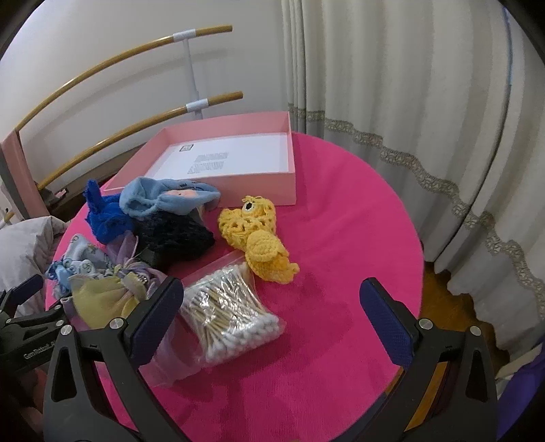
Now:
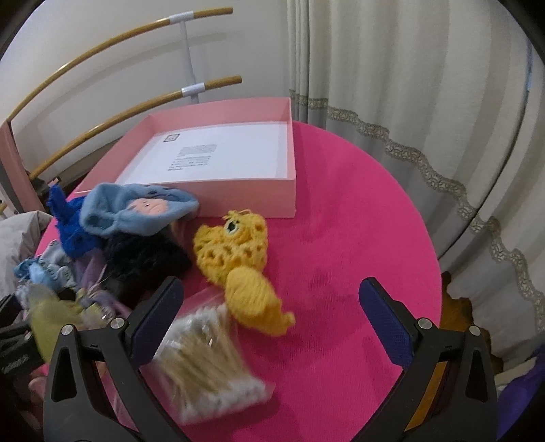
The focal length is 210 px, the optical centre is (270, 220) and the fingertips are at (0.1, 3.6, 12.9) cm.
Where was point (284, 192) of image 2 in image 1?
[287, 183]
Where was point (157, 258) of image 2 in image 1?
[189, 233]
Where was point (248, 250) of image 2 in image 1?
[262, 220]
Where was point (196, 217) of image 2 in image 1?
[216, 207]
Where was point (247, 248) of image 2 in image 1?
[261, 219]
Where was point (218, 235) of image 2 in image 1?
[237, 214]
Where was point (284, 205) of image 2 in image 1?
[287, 194]
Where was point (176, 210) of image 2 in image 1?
[204, 196]
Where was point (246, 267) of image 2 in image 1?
[262, 230]
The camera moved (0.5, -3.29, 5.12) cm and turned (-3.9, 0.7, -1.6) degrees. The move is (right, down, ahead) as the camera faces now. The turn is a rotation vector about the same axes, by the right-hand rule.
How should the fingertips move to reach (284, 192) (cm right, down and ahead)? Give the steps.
Same point in image 1: (287, 183)
Lens distortion: small
Corrected for the turn = (287, 183) rotated by (3.9, -0.7, 1.6) degrees = (286, 169)
Disparity in y = 169 - 192 = -23 px
Pixels from centre = 169 - 220 = -51 px
Depth = (focal length * move down - pixels from centre * move ahead) / disparity = (210 * (-3.29) - (-51) * 5.12) / (-23) = (-690.9 - (-261.12)) / (-23) = -429.78 / (-23) = 18.7 cm
Right of the camera = (x - centre x) * depth / focal length = (284 - 270) * 18.7 / 210 = 1.2 cm
Down from the camera = (y - centre y) * depth / focal length = (192 - 220) * 18.7 / 210 = -2.5 cm
Offset = (right, down, depth) - fingertips = (1.2, -2.5, 18.7) - (0.1, 3.6, 12.9) = (1.1, -6.1, 5.8) cm
Between the fingers? no
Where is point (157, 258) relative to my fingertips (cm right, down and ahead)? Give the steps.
Same point in image 1: (189, 233)
Lens distortion: too large to triangulate
Estimated depth ~ 14.2 cm
Right of the camera ~ -8.7 cm
Down from the camera ~ 2.9 cm
Offset = (right, down, depth) - fingertips = (-8.7, 2.9, 14.2) - (0.1, 3.6, 12.9) = (-8.8, -0.7, 1.3) cm
Between the fingers? no
